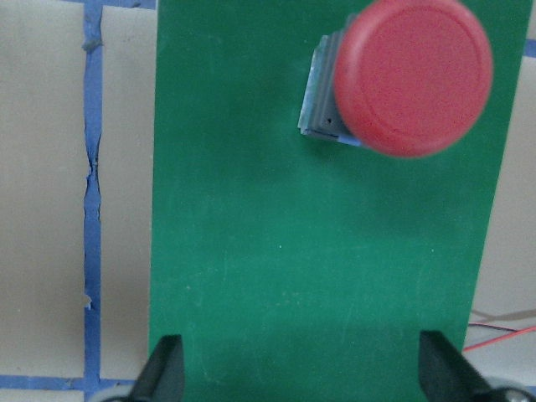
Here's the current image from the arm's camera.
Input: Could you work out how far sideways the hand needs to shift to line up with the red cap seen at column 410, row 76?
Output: right by 28 millimetres
